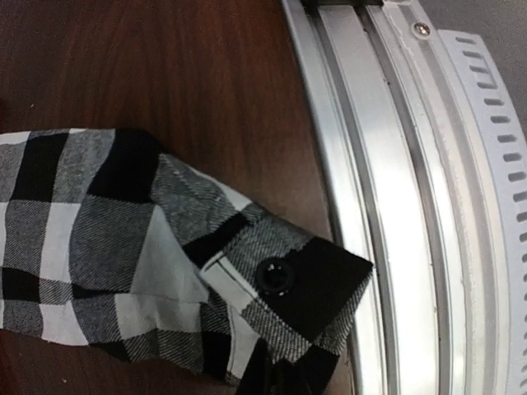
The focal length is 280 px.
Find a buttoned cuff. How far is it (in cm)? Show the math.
Position in the image: (276, 276)
Edge pixels: (259, 335), (310, 234)
Span in the image = √((310 − 259)² + (335 − 234)²) = 113 px
Actual span ≈ 3.6 cm
Distance from the camera = focal length × actual span / span in the image = 280 × 3.6 / 113 = 8.9 cm
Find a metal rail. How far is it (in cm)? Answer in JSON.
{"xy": [388, 164], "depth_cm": 11.5}
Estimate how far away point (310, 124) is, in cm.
12.0
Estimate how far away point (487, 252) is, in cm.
10.6
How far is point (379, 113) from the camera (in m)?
0.118
